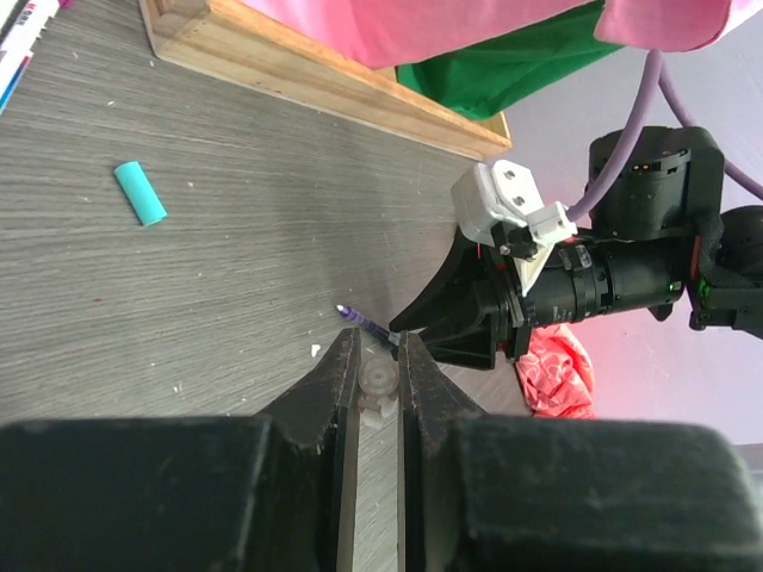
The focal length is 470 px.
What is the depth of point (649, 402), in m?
0.72
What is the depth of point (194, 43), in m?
0.26
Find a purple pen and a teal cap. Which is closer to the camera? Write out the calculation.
Purple pen: at (383, 334), depth ≈ 39.3 cm
Teal cap: at (134, 181), depth ≈ 22.6 cm
Depths: 22.6 < 39.3
Closer to the camera: teal cap
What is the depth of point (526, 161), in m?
0.77
